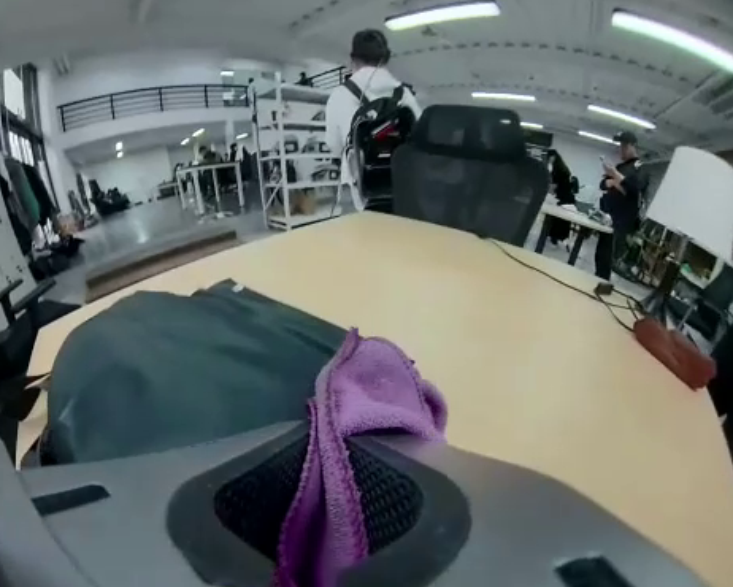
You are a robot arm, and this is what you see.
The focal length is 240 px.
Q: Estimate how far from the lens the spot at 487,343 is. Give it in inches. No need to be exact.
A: It's roughly 11 in from the lens.
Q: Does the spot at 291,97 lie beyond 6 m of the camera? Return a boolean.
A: False
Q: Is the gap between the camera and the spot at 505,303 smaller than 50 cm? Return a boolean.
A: True
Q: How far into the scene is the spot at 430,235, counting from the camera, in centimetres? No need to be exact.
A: Its depth is about 67 cm.
